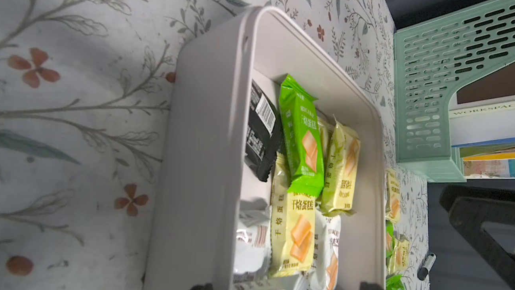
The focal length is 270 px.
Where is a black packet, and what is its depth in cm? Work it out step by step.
Pixel: (265, 124)
Edges: (261, 180), (267, 97)
Span in the image = √((267 − 261)² + (180 − 97)²) = 83 px
True span ≈ 5.7 cm
Distance from the camera = focal length × true span / span in the image = 270 × 5.7 / 83 = 18.5 cm
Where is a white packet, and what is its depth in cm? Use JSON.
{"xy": [324, 273], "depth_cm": 22.1}
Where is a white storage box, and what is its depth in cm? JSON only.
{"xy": [194, 265], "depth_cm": 10.9}
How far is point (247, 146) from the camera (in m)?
0.18
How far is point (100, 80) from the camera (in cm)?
12.0
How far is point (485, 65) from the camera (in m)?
0.44
